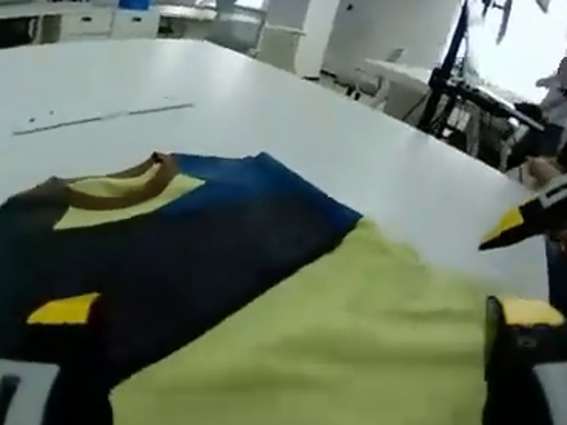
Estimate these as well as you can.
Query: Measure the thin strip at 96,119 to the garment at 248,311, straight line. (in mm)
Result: Close to 341 millimeters.
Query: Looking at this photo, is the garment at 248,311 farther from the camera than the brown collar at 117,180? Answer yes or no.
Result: no
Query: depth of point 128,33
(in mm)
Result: Depth: 1911 millimeters.
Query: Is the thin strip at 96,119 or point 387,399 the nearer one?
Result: Point 387,399 is nearer the lens.
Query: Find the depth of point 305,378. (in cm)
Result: That's 17.4 centimeters.
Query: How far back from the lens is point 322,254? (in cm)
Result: Looks like 27.0 centimeters.
